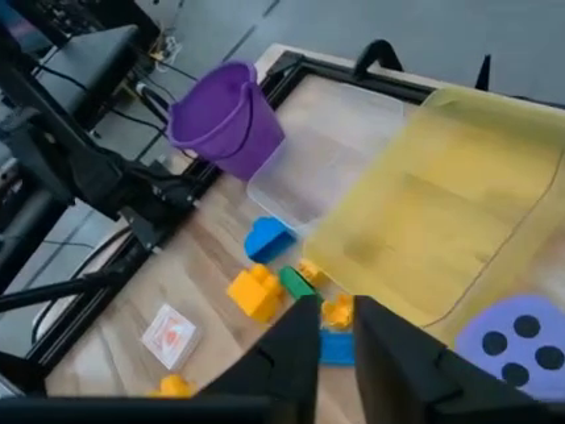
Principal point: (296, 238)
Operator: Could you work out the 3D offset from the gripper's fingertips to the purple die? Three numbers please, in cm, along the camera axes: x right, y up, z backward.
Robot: 14.9, -5.3, -19.2
